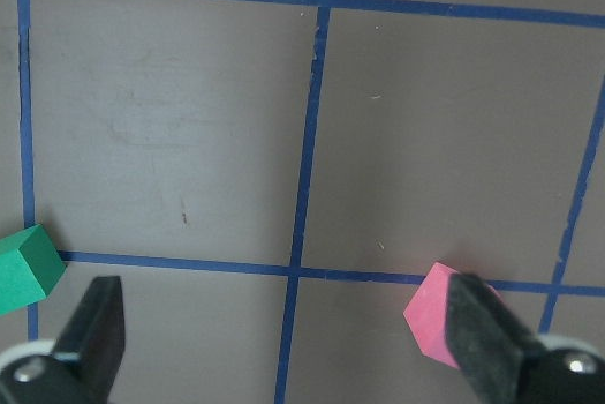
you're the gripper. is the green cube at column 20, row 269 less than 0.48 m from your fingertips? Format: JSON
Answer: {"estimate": true}
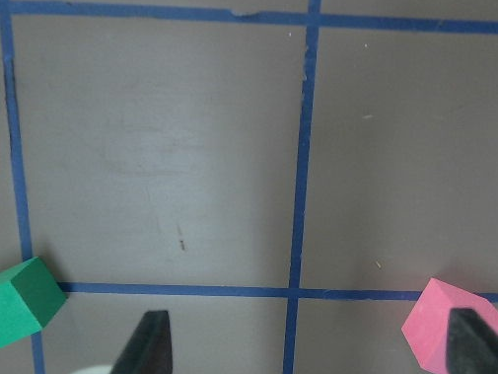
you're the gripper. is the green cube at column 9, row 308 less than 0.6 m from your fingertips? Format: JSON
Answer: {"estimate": true}
